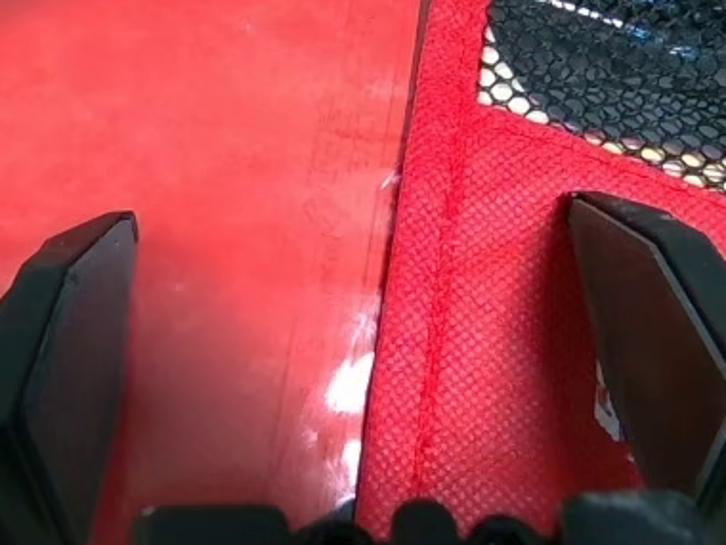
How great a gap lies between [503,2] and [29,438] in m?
0.12

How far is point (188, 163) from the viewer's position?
133 millimetres

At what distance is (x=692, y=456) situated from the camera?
0.09m

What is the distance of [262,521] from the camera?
6.5cm

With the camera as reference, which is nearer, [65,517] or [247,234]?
[65,517]

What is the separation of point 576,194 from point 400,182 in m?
0.03

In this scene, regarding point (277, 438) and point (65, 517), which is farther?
point (277, 438)

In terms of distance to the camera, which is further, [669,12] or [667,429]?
[669,12]

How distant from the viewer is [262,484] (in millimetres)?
119

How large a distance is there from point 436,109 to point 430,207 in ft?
0.07

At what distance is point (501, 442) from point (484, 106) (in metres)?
0.06

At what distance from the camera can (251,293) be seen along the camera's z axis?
127 millimetres

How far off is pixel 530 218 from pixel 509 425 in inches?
1.38

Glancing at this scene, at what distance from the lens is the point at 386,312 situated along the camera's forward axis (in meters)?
0.13

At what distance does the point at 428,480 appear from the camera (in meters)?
0.12

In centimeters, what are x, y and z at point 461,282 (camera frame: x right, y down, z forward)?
(1.6, 0.1, 12.8)

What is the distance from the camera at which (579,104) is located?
14.7 centimetres

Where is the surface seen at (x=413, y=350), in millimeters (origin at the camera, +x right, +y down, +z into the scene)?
(8, 12, 124)

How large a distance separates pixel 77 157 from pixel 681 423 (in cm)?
10.2

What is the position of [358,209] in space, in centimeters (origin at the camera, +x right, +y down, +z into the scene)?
(-0.1, -1.1, 13.4)

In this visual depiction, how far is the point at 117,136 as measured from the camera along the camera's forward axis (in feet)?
0.43
